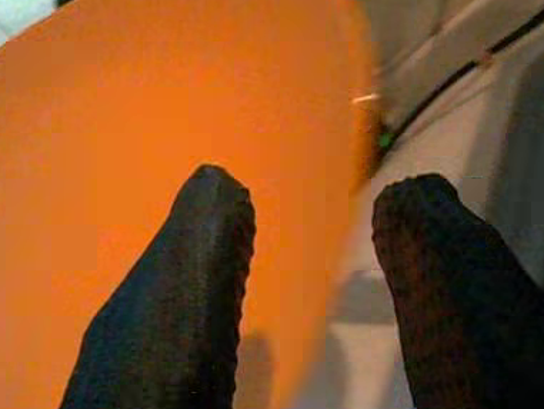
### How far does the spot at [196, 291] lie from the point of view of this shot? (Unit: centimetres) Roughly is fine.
7 centimetres

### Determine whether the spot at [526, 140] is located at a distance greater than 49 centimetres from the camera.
no

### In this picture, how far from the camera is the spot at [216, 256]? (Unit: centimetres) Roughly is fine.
8 centimetres

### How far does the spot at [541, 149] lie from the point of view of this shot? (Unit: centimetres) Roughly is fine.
25 centimetres

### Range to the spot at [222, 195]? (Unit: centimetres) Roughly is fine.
9 centimetres

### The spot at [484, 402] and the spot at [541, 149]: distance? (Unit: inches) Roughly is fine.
9 inches

